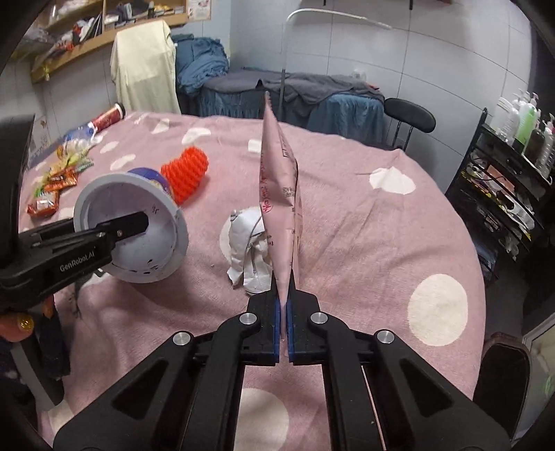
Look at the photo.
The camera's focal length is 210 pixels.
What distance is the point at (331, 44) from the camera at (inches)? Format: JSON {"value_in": 43.1}
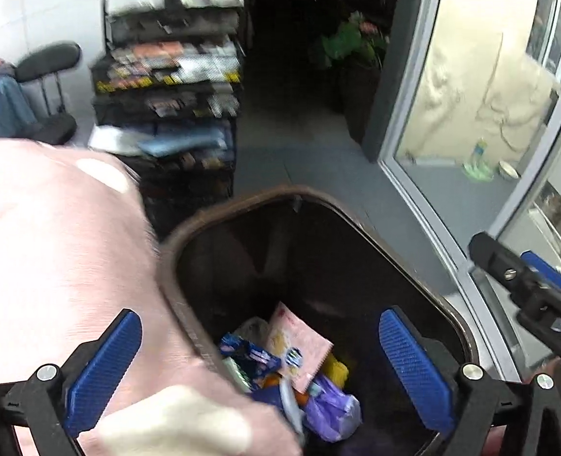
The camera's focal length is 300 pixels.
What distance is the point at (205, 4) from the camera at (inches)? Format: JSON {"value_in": 21.2}
